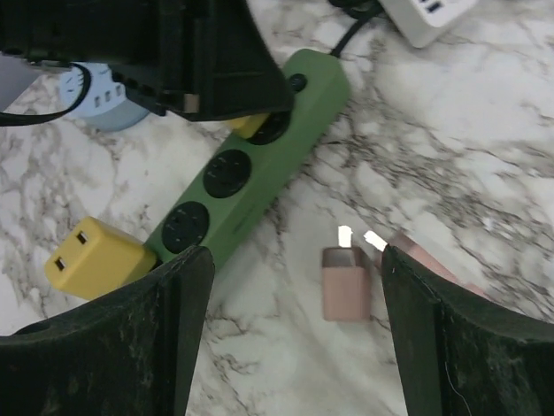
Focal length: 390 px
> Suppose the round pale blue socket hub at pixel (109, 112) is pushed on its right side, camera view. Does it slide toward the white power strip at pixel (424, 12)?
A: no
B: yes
A
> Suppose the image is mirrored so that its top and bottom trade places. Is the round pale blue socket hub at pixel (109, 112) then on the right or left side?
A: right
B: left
B
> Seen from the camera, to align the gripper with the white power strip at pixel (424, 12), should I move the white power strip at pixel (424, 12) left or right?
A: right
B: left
B
